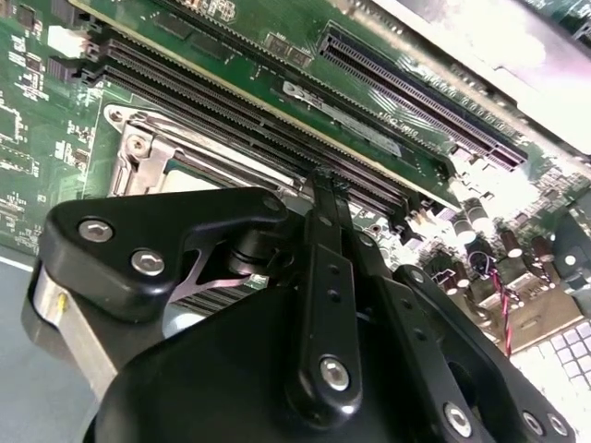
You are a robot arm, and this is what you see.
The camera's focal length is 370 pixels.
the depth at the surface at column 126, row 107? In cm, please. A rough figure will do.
~14 centimeters
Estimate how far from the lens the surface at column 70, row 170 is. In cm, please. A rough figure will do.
~17 centimeters
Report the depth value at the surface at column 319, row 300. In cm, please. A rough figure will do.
~8 centimeters
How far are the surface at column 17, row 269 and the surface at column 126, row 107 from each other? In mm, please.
~132 millimeters
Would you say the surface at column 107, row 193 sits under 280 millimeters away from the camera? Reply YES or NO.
YES
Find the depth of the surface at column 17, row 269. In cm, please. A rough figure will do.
~21 centimeters
